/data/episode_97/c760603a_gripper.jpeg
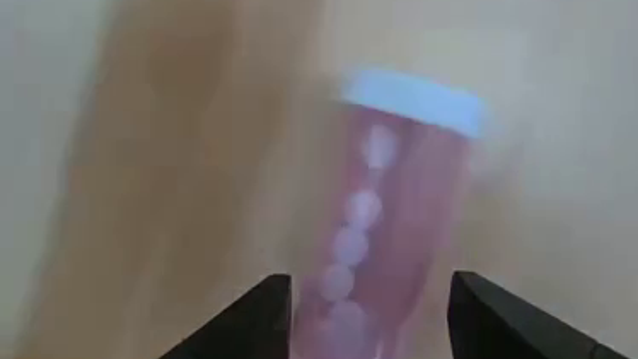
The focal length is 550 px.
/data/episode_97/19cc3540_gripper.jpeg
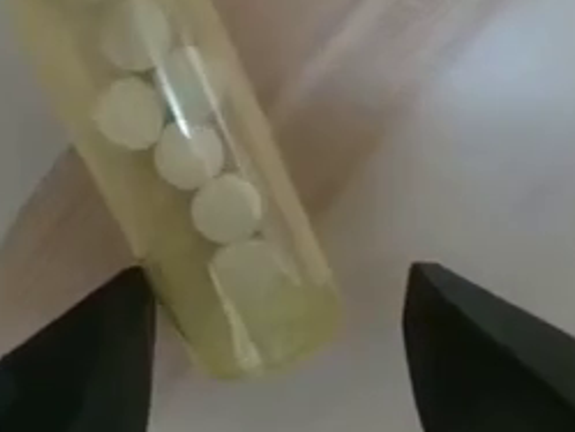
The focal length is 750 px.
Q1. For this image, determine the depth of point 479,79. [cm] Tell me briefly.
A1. Estimated at 11 cm.

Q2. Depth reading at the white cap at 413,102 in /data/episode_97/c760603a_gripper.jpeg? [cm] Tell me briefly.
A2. Maybe 12 cm.

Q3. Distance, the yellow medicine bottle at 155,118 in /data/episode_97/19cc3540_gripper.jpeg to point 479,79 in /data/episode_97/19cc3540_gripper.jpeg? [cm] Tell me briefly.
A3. Around 5 cm, point to point.

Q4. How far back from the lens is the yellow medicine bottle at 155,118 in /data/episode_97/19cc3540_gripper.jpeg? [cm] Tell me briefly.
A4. About 9 cm.

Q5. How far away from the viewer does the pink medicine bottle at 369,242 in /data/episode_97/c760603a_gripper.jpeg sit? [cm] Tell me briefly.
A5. The depth is 12 cm.

